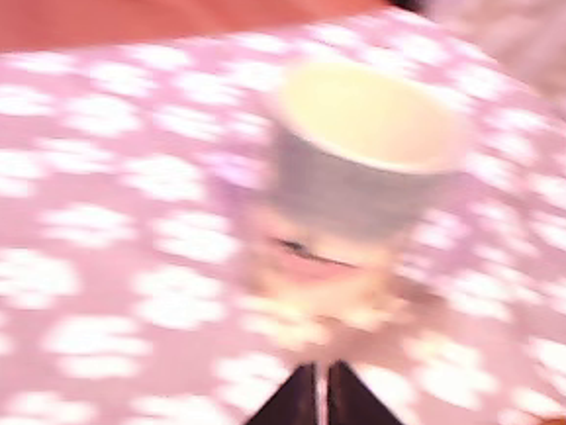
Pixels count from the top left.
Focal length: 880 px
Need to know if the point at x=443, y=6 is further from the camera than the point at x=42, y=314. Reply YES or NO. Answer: YES
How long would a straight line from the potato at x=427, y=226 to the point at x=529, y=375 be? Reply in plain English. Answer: There isn't a potato in this view.
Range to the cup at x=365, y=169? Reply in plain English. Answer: The depth is 12 inches.
